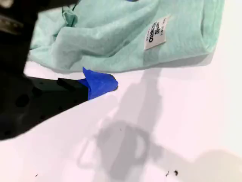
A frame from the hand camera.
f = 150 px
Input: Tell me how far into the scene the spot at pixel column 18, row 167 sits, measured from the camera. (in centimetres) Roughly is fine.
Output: 20 cm
